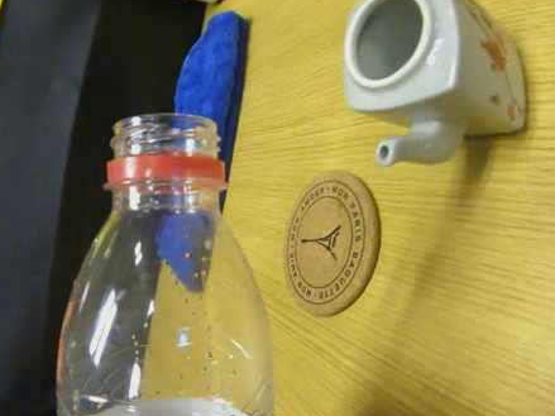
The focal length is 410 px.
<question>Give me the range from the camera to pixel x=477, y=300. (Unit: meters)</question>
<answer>0.166 m</answer>
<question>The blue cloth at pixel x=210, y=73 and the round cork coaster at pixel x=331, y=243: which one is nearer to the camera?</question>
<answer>the round cork coaster</answer>
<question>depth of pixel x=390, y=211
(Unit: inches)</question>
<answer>9.0 in</answer>
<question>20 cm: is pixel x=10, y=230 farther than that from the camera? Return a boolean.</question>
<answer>true</answer>
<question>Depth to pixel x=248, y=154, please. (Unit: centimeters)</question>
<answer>41.1 cm</answer>
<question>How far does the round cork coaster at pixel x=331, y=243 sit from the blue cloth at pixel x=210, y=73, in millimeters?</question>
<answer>292 mm</answer>
